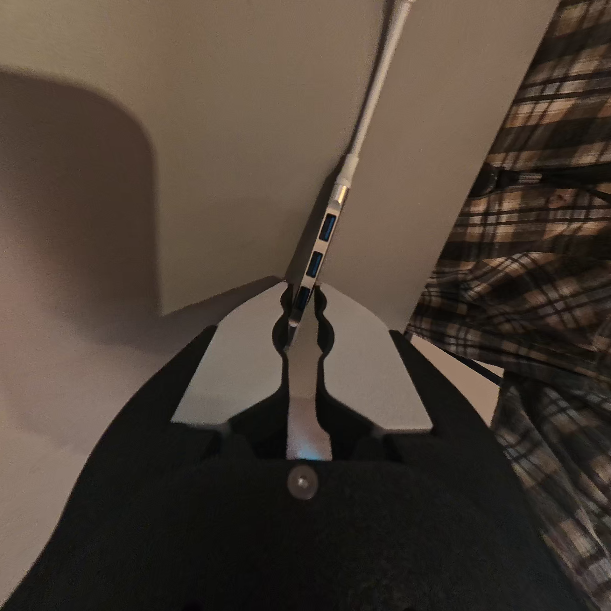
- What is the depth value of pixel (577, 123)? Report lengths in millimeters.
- about 210 mm
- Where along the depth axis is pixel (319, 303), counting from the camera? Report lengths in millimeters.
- about 122 mm
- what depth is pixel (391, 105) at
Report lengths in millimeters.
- about 122 mm
